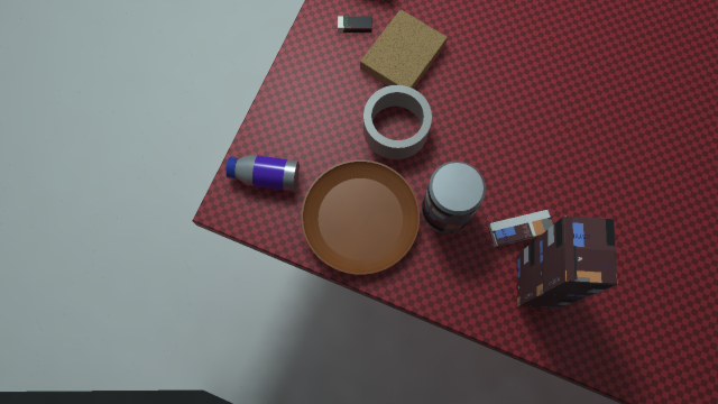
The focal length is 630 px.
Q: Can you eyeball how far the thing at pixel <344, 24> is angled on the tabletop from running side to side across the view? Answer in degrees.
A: ~0°.
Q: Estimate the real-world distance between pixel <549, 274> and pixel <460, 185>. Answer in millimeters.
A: ~161mm.
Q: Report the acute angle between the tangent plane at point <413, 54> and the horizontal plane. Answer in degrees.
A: ~0°.
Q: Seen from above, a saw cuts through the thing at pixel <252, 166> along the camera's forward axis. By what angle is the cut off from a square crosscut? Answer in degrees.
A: ~8°.
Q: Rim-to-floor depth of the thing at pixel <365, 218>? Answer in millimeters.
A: ~15mm.
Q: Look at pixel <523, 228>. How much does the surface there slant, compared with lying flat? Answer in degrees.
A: ~0°.
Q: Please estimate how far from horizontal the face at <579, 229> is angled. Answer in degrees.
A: ~0°.
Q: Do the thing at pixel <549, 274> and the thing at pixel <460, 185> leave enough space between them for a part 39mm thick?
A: Yep.
